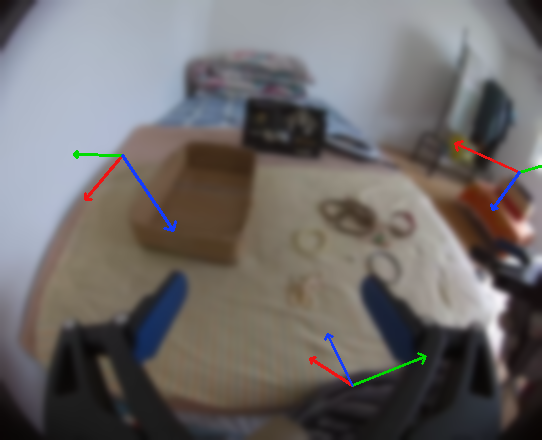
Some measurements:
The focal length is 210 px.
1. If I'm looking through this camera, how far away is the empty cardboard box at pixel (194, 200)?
The depth is 37.7cm.
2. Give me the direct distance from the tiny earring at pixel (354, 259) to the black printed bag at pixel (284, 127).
The distance is about 40.1cm.
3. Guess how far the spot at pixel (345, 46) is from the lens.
About 124.2cm.
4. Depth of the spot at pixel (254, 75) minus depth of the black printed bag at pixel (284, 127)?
by 49.6cm
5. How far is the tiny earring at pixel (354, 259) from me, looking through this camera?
33.9cm or so.
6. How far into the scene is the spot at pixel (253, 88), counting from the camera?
Close to 109.1cm.
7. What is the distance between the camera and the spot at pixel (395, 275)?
32.5cm or so.
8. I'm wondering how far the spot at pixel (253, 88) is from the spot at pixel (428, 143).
Just about 189.7cm.
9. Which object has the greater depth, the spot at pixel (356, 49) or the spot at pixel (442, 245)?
The spot at pixel (356, 49) is further away.
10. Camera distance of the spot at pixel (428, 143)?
Somewhere near 169.7cm.
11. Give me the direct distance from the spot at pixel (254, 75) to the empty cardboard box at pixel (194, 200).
It comes to 105.8cm.
